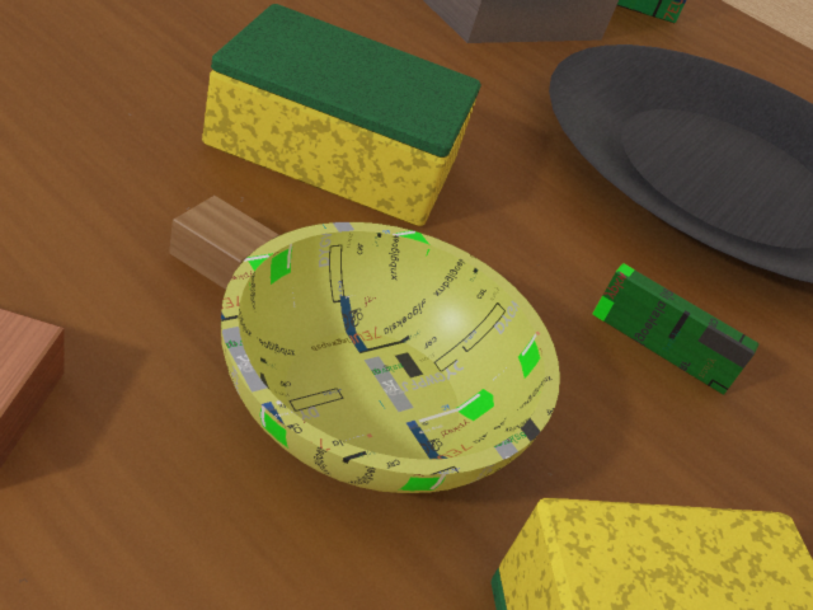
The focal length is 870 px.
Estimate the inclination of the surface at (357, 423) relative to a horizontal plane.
0 degrees.
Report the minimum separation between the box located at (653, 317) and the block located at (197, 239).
12 cm.
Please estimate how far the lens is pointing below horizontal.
40 degrees.
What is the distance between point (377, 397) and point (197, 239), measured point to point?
8 cm.
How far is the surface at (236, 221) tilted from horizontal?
0 degrees.
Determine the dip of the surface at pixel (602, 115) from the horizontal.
21 degrees.
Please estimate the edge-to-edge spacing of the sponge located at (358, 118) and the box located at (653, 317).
8 cm.
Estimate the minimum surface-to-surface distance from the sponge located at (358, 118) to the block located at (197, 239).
5 cm.
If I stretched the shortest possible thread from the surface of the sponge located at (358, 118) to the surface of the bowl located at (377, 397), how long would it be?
5 cm.
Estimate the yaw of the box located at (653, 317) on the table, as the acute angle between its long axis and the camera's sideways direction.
34 degrees.
